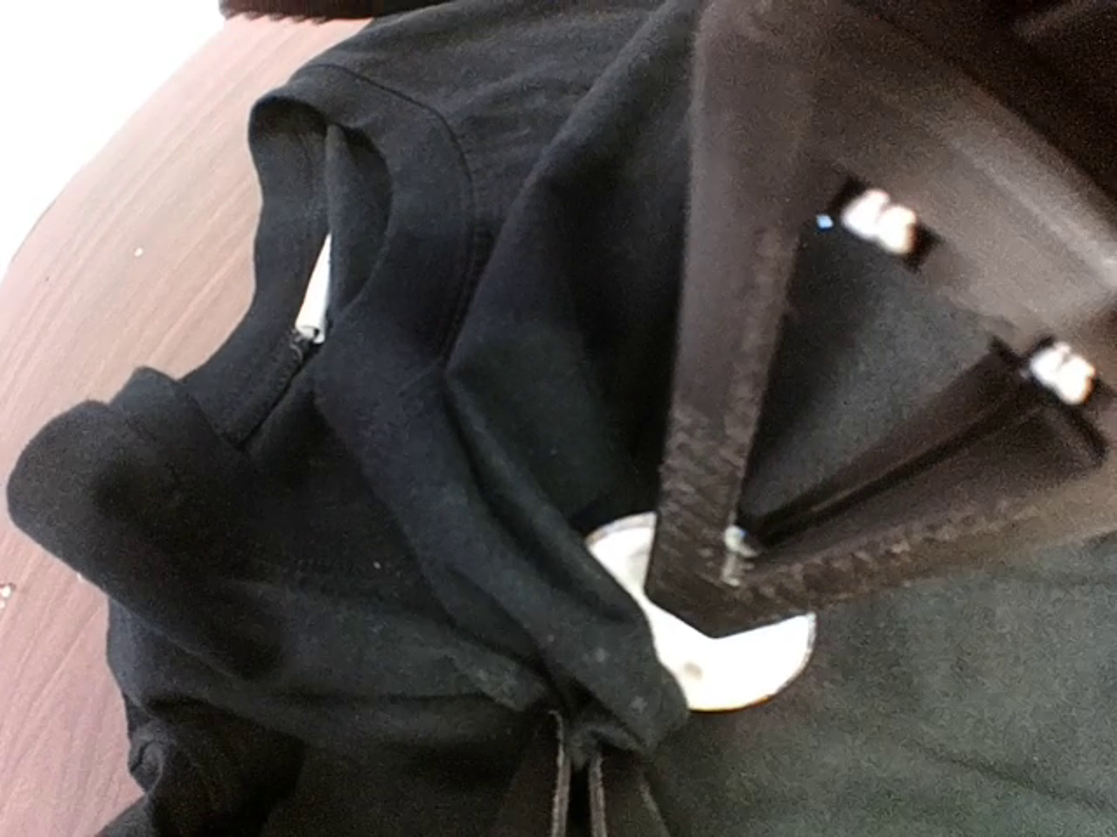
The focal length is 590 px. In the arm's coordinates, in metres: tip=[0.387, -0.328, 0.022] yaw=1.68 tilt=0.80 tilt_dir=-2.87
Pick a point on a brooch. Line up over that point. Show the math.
Brooch: pixel (751, 672)
Where the gripper would land: (587, 733)
Gap right in the image ≈ 0.029 m
Gap up in the image ≈ 0.012 m
Image right, in the arm's axes = (cos(yaw), sin(yaw)) = (cos(1.68), sin(1.68)) = (-0.109, 0.994)
Image up, in the arm's axes = (-sin(yaw), cos(yaw)) = (-0.994, -0.109)
Move = gap right × image right + gap up × image up = 0.029 × (-0.109, 0.994) + 0.012 × (-0.994, -0.109) = (-0.015, 0.028) m
New position = tip + move = (0.387, -0.328) + (-0.015, 0.028) = (0.372, -0.300) m
Length of the move = √((-0.015)² + 0.028²) = 0.032 m
Lined up before moving (within 0.02 m)? 0.032 ≥ 0.02, so no
